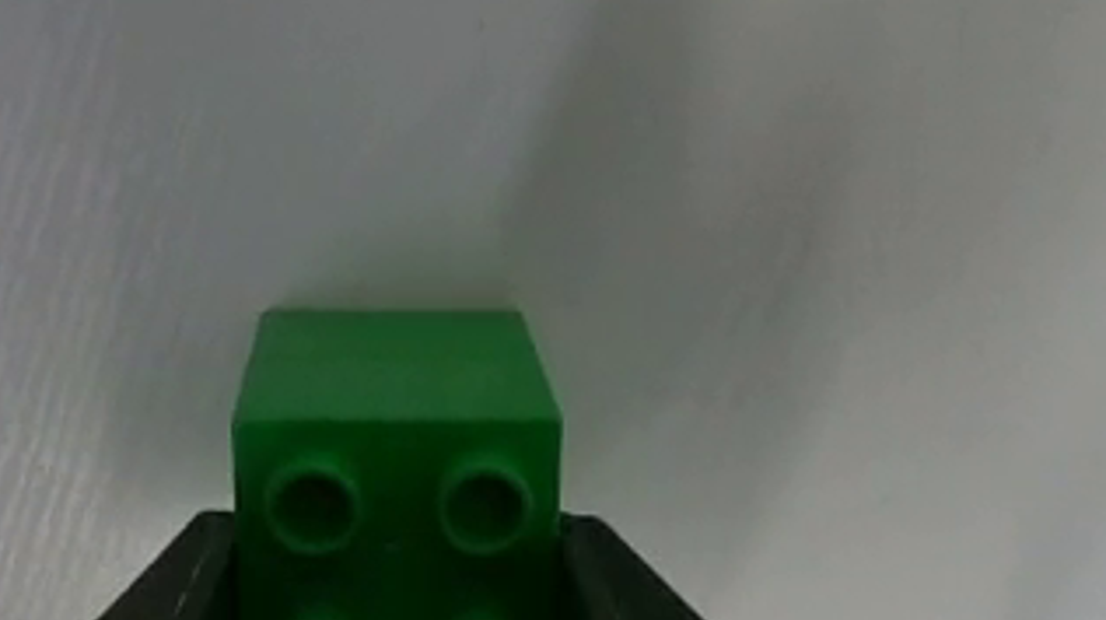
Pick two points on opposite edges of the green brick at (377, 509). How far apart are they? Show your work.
Actual size ≈ 3.1 cm
Opposite edges: (236, 509), (558, 509)
Size in pixels = 558 − 236 = 322 px
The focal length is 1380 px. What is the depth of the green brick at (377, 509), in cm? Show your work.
Distance = focal length × actual size / size in pixels = 1380 × 3.1 / 322 = 13.3 cm
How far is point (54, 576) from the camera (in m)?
0.17
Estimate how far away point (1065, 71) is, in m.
0.16
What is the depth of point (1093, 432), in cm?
17.2
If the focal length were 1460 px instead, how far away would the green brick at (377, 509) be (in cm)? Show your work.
Distance = focal length × actual size / size in pixels = 1460 × 3.1 / 322 = 14.1 cm
